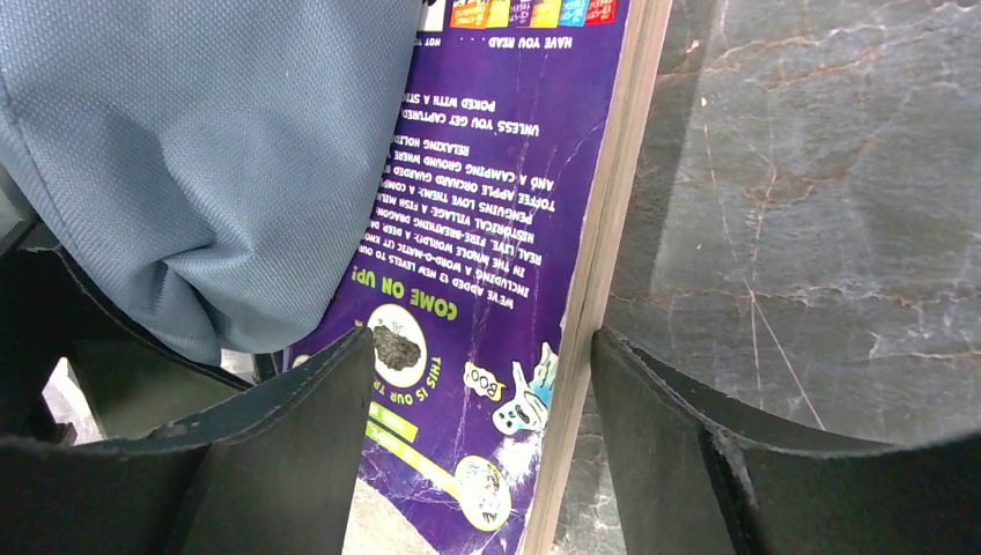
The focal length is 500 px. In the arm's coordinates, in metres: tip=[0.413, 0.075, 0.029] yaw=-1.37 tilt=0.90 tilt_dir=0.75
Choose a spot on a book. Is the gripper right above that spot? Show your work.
Book: at (474, 288)
Going straight down, the gripper lands at: (482, 335)
Error right in the picture ≈ -0.002 m
Error up in the picture ≈ 0.015 m
Picture right, in the arm's axes = (cos(yaw), sin(yaw)) = (cos(-1.37), sin(-1.37)) = (0.199, -0.980)
Picture up, in the arm's axes = (-sin(yaw), cos(yaw)) = (0.980, 0.199)
Move = error right * picture right + error up * picture up = -0.002 * (0.199, -0.980) + 0.015 * (0.980, 0.199) = (0.014, 0.005) m
Goal = tip + move = (0.413, 0.075) + (0.014, 0.005) = (0.427, 0.080) m
Distance to move = sqrt(0.014^2 + 0.005^2) = 0.015 m
Lined up (within 0.02 m)? 0.015 < 0.02, so yes
